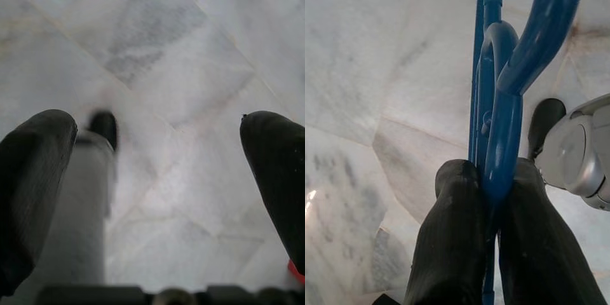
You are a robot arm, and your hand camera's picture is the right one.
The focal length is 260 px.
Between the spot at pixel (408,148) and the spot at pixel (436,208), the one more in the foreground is the spot at pixel (436,208).
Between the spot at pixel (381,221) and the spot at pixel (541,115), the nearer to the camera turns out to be the spot at pixel (541,115).
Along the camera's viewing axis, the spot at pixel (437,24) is 0.607 meters out.
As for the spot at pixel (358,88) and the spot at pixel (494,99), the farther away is the spot at pixel (358,88).
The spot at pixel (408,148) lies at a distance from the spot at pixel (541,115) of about 0.335 meters.
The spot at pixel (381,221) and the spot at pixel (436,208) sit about 0.678 meters from each other.
